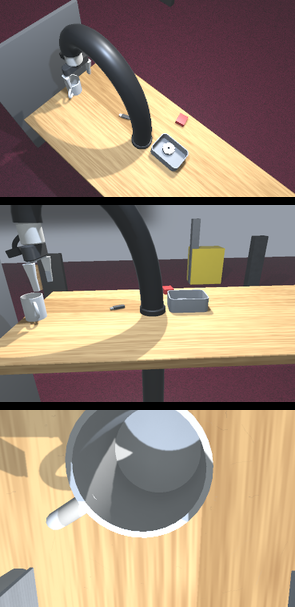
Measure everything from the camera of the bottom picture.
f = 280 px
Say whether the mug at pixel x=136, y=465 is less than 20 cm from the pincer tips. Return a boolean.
true
